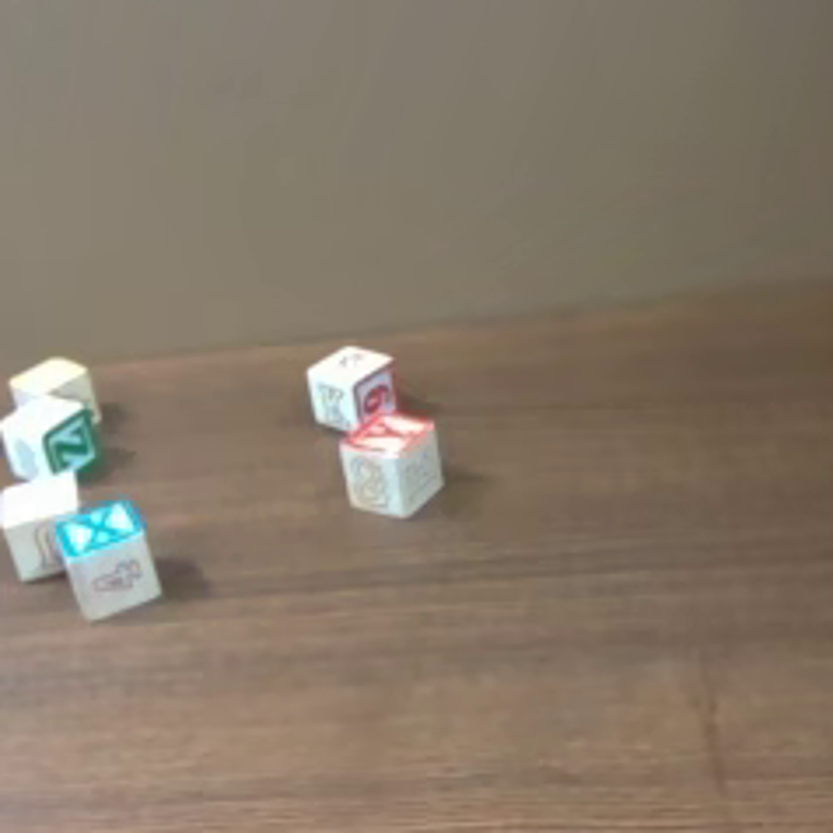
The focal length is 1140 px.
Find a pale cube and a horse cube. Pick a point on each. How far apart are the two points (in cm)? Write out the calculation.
Pale cube: pixel (33, 502), depth ≈ 46.1 cm
Horse cube: pixel (393, 453), depth ≈ 45.8 cm
Gap across the image ≈ 14.8 cm
Depth gap = 46.1 − 45.8 = 0.3 cm
Distance = √(gap across the image² + depth gap²) = √(14.8² + 0.3²) = 14.8 cm
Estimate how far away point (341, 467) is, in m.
0.51
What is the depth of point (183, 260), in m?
0.63
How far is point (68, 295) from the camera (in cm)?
63.8
